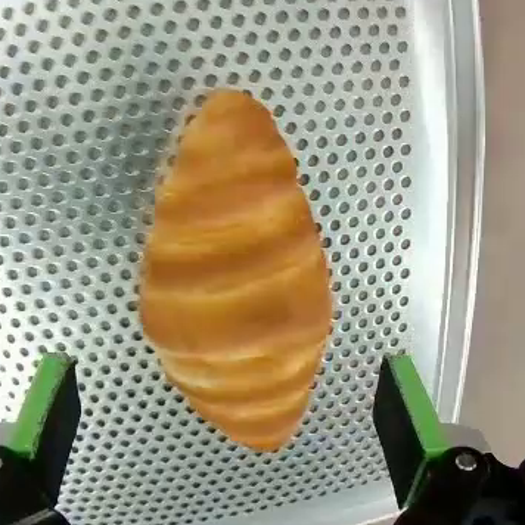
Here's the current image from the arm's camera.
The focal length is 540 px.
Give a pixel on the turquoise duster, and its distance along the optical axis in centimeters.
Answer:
not in frame
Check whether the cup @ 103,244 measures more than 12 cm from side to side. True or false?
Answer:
not in frame
